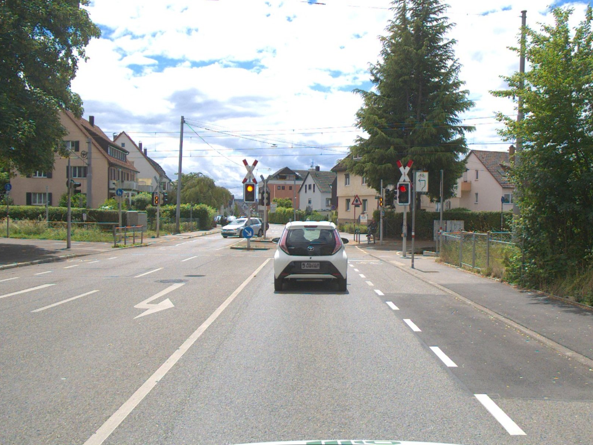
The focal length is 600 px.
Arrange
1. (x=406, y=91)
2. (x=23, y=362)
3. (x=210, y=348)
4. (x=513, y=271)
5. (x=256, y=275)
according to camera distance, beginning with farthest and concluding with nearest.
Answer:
1. (x=406, y=91)
2. (x=256, y=275)
3. (x=513, y=271)
4. (x=210, y=348)
5. (x=23, y=362)

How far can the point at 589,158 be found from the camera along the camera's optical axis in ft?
41.5

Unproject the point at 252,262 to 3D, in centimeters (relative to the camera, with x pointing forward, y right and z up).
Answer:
(2154, -157, -136)

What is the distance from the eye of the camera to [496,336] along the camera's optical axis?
26.5 ft

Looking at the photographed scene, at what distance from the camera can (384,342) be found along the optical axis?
25.2ft

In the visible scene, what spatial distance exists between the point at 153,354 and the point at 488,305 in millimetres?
6463

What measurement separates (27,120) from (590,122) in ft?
63.2

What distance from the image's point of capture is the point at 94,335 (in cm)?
802

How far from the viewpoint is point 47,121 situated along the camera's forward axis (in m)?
22.6

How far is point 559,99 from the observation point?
37.7 feet

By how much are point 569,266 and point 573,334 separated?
4756mm

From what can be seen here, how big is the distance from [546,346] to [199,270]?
12.4 metres

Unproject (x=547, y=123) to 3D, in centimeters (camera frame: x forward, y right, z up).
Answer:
(1213, 517, 195)

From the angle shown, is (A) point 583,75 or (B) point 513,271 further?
(B) point 513,271

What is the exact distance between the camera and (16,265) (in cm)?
1927

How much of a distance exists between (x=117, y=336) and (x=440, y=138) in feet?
116

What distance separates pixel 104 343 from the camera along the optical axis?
743 centimetres

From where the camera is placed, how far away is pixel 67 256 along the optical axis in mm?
23075

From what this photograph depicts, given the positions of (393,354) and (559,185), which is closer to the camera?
(393,354)

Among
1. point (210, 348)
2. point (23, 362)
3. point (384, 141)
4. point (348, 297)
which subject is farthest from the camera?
point (384, 141)

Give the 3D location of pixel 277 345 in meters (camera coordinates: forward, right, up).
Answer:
(7.33, -0.24, -1.43)

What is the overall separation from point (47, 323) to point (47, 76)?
1770cm

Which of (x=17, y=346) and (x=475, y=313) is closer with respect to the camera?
(x=17, y=346)
